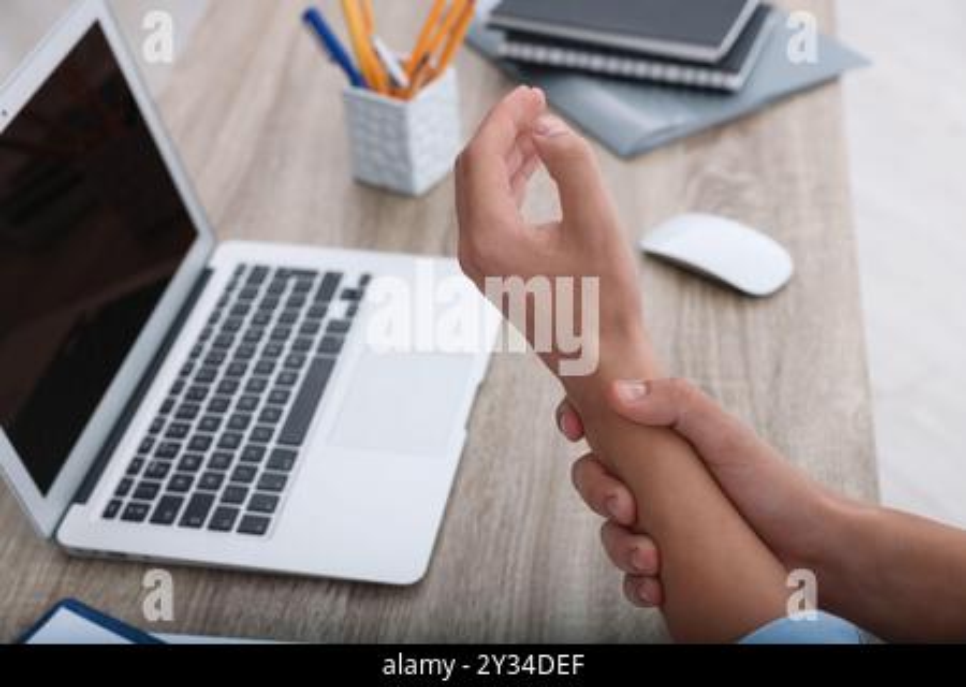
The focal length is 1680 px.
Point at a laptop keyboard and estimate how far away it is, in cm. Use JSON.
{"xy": [241, 404], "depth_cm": 112.4}
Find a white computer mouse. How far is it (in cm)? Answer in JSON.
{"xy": [722, 252], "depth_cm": 120.8}
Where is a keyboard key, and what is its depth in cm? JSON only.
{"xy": [308, 402], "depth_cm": 112.7}
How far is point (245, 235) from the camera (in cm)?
128.7
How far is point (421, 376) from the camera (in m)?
1.145
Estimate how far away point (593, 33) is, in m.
1.375
